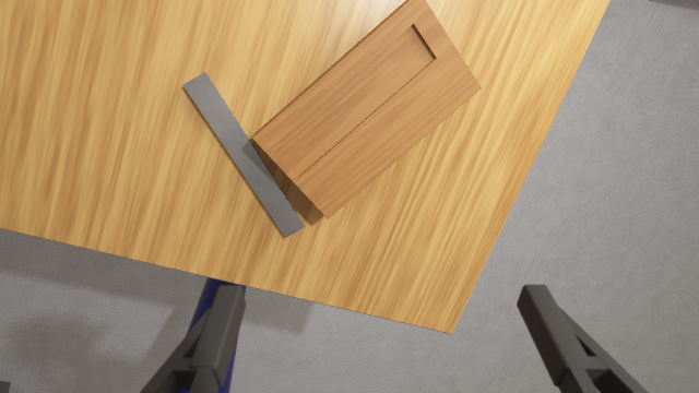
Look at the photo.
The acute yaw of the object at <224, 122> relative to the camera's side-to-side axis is 61 degrees.
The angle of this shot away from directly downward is 19 degrees.
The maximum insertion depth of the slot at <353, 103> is 0.4 cm.
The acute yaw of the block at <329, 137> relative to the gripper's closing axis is 39 degrees.
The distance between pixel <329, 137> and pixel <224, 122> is 9.3 cm.
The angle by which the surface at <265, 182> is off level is 0 degrees.
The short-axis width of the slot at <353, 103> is 3.4 cm.
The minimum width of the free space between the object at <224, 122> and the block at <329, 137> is 0.7 cm.
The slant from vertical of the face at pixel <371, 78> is 90 degrees.
